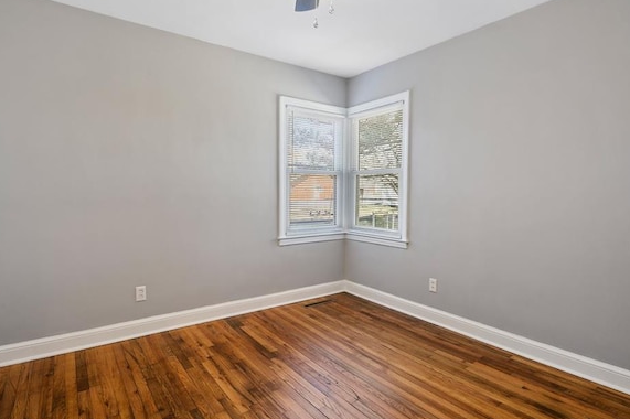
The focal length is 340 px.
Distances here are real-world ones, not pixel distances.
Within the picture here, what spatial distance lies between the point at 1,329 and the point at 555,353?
154 inches

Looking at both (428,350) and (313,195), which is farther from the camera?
(313,195)

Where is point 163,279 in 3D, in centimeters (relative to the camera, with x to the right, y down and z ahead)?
(-133, 62, 305)

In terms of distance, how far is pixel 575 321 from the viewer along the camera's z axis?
7.69ft

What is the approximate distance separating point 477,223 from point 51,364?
342cm

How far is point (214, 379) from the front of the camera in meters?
2.25

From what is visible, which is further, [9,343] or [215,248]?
[215,248]

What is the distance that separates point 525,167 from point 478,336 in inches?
56.7

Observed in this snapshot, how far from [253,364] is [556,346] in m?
2.17

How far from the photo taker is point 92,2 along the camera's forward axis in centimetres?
255

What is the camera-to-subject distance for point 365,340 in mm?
2855

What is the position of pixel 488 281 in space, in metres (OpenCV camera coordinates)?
(1.44, 0.60, 2.83)

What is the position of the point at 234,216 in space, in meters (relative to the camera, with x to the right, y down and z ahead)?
(-0.80, 0.07, 3.42)

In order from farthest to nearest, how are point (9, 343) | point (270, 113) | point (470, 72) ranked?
1. point (270, 113)
2. point (470, 72)
3. point (9, 343)

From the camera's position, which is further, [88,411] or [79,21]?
[79,21]

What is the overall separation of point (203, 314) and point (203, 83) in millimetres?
2157

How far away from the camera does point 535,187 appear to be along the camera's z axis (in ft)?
8.26

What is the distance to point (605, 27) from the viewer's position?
85.6 inches

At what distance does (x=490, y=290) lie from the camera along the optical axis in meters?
2.81

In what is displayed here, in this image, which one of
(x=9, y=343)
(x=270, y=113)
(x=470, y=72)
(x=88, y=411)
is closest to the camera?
(x=88, y=411)

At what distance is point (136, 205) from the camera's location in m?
2.89

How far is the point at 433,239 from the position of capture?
3.25m

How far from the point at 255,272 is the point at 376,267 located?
1.33m
